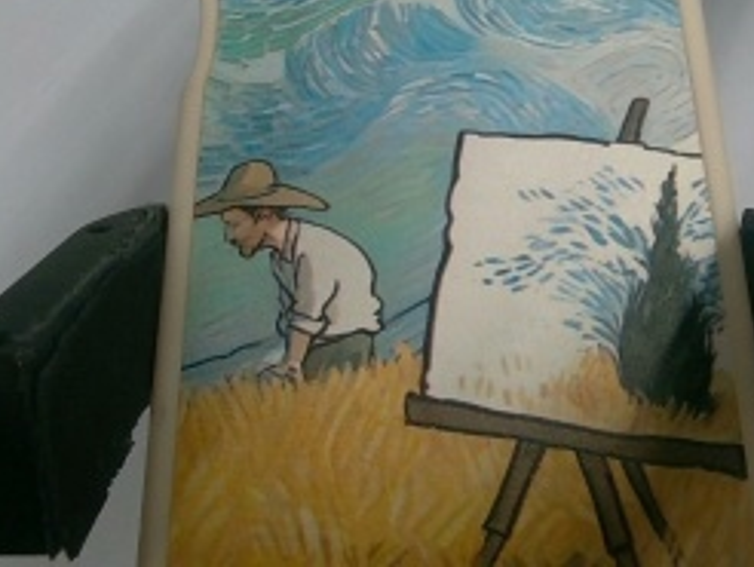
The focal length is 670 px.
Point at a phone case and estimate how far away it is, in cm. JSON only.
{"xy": [458, 390], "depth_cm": 7.4}
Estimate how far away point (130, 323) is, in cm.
7.5
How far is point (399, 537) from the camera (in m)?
0.07
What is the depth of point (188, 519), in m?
0.07
